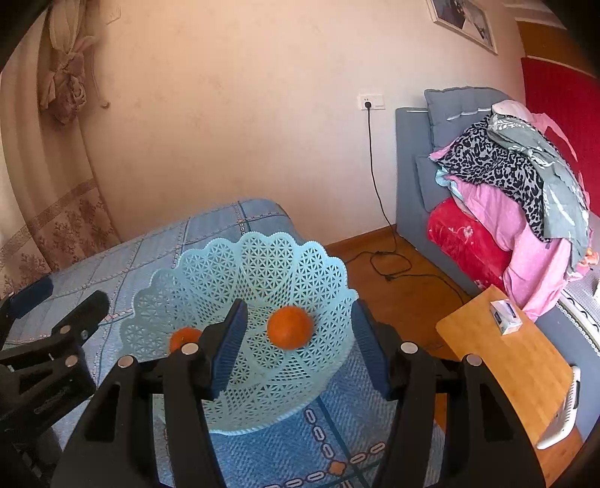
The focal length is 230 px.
Find the depth of the surface at (281, 125). (in mm)
1018mm
Would you say the blue lattice basket at pixel (263, 263) lies more than 400mm from where the camera is? Yes or no?
no
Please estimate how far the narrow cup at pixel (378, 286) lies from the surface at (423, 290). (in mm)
I can't spot any narrow cup.
Need depth of the surface at (383, 386) from the camera. (in mm)
65mm
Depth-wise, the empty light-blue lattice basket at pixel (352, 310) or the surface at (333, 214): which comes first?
No empty light-blue lattice basket in view, so I can't say.
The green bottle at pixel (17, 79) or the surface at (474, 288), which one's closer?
I don't see the green bottle anywhere in the frame.
